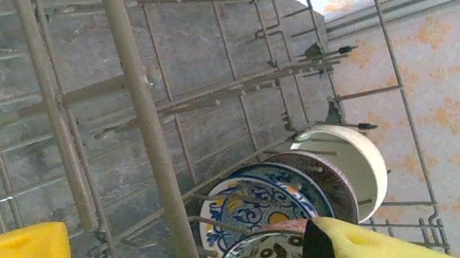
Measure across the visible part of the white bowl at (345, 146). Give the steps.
True size: about 10.5 cm
Edge pixels: (315, 127), (383, 200)
Size in the image = sqrt((383 - 315)^2 + (200 - 127)^2) = 100 px
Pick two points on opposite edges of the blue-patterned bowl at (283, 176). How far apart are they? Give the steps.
True size: about 7.8 cm
Edge pixels: (249, 165), (328, 202)
Size in the image = sqrt((328 - 249)^2 + (202 - 165)^2) = 87 px
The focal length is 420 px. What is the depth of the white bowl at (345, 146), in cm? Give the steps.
Distance = focal length * true size / size in the image = 420 * 10.5 / 100 = 44.1 cm
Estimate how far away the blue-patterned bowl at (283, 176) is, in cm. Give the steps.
Distance = focal length * true size / size in the image = 420 * 7.8 / 87 = 37.7 cm
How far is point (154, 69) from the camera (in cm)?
43.0
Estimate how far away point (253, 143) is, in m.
0.528
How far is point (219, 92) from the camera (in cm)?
50.4
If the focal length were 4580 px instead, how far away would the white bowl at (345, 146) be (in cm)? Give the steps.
Distance = focal length * true size / size in the image = 4580 * 10.5 / 100 = 480.9 cm
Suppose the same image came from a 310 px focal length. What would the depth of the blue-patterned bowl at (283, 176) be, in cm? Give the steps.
Distance = focal length * true size / size in the image = 310 * 7.8 / 87 = 27.8 cm
